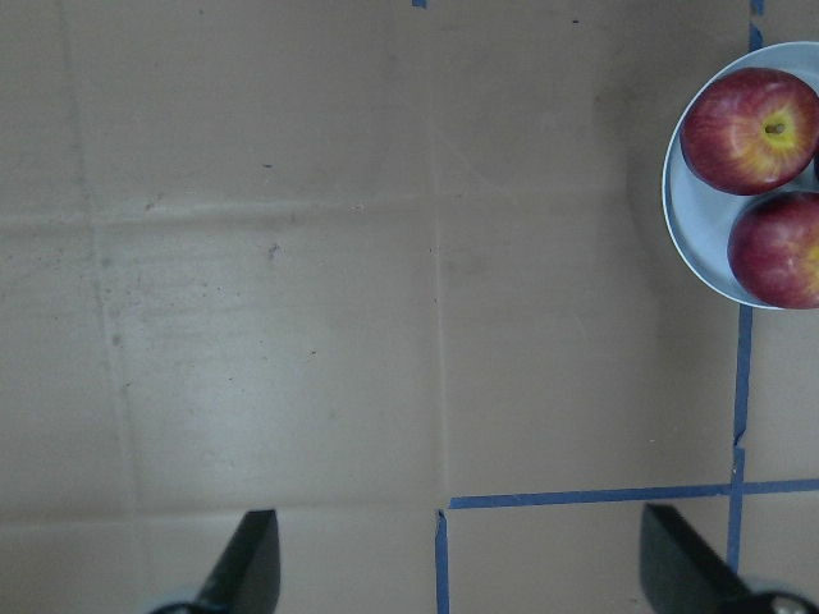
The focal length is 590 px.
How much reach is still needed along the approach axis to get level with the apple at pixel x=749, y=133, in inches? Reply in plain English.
8.5 in along the approach axis.
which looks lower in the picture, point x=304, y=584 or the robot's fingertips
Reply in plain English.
Point x=304, y=584 is lower in the picture.
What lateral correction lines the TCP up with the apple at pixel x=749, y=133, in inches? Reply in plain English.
My estimate is 7.5 in right.
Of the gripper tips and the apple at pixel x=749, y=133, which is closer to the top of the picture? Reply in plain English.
The apple at pixel x=749, y=133 is closer to the top edge than the gripper tips.
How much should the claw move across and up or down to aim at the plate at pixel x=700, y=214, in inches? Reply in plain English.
About 7.7 in right and 3.9 in up.
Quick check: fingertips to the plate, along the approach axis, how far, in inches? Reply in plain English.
Close to 11.2 in.
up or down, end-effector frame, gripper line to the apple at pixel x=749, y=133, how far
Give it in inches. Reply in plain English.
5.6 in up.
